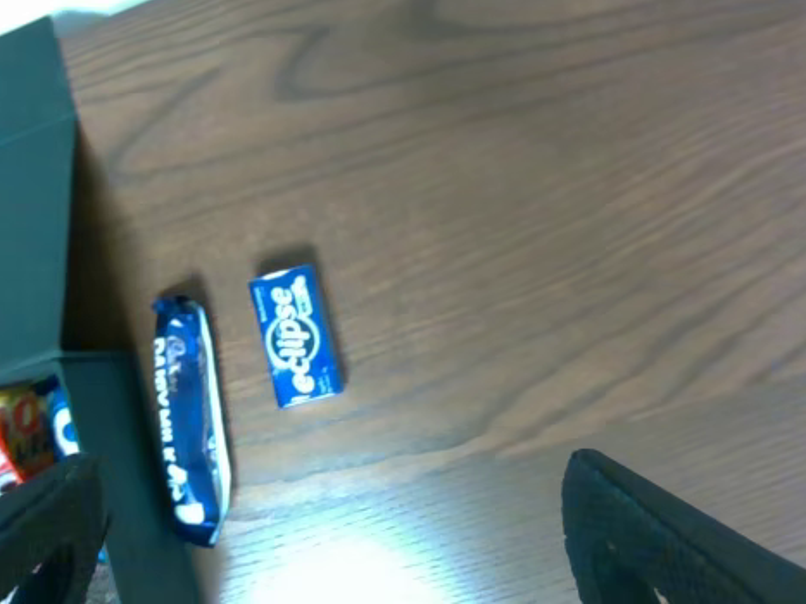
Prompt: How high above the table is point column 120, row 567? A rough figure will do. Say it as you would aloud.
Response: Seventy-one millimetres.

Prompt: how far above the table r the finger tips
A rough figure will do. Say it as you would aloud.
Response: Two hundred forty-seven millimetres.

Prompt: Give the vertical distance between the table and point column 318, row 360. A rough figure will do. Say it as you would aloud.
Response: Twenty-two millimetres.

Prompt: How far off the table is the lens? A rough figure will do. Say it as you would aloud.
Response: Three hundred forty-three millimetres.

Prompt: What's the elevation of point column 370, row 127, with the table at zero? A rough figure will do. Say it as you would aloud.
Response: Zero millimetres.

